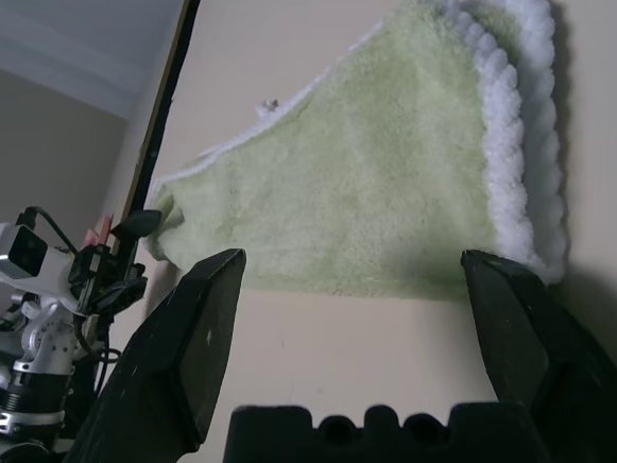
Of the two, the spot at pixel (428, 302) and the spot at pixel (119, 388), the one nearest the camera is the spot at pixel (119, 388).
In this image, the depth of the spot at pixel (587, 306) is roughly 11cm.
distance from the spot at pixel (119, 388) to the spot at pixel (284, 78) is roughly 30cm
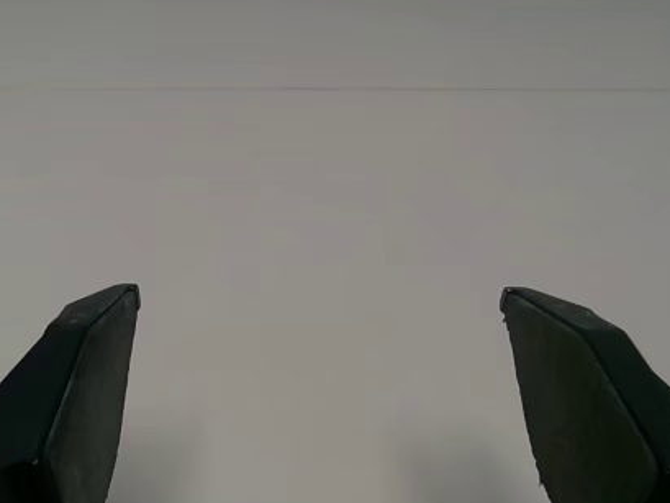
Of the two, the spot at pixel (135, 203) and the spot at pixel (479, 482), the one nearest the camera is the spot at pixel (479, 482).
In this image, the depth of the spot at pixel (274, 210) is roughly 26cm.
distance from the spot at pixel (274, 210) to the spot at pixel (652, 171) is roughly 17cm
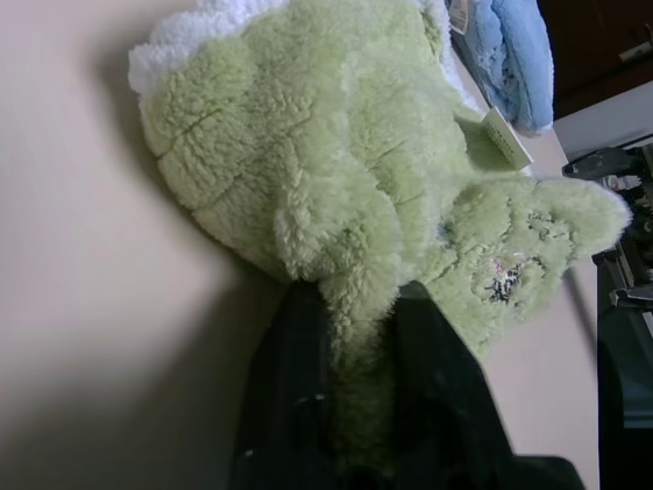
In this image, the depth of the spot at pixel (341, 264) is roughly 10cm.
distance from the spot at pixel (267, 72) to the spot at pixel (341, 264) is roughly 5cm
